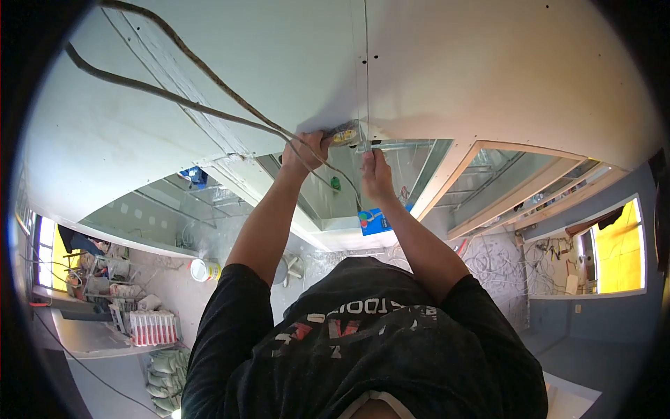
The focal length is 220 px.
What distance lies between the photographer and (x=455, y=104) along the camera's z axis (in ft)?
1.243

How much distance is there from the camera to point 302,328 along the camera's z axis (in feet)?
0.783

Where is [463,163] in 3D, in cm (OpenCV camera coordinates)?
(40.5, -20.0, 63.8)

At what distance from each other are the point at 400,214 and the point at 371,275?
16.0 cm

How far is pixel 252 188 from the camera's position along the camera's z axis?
0.730 metres

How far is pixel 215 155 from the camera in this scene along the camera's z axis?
1.650 feet

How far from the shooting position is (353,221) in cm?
158.6

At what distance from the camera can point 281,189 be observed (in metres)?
0.389

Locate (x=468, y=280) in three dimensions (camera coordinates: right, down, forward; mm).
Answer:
(221, 106, 329)

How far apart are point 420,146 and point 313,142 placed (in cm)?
80.4

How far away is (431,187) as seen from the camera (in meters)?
0.864

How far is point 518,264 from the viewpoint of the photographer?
246.6cm

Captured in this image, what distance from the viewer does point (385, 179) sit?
44.9 cm

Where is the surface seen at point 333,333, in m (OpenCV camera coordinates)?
(-0.015, 0.135, 0.235)
